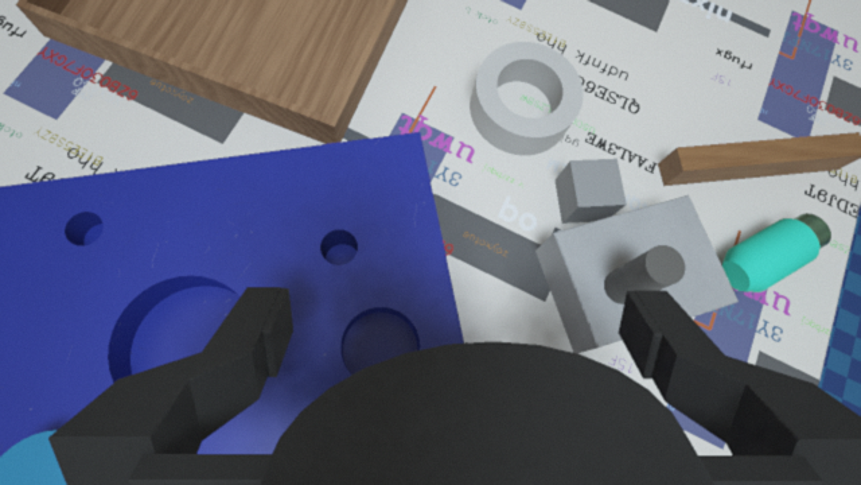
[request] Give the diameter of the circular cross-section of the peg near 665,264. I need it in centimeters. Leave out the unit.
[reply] 1.4
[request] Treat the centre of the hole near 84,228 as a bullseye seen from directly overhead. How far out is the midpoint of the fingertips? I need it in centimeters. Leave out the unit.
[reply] 13.1
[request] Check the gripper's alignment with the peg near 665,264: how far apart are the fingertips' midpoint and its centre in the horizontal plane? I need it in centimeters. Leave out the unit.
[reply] 8.2
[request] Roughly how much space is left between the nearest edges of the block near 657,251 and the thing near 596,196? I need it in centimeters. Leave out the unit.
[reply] 0.4
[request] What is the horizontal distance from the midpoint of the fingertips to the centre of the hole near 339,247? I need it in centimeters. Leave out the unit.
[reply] 4.8
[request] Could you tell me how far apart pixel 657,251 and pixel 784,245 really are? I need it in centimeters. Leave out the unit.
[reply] 9.3
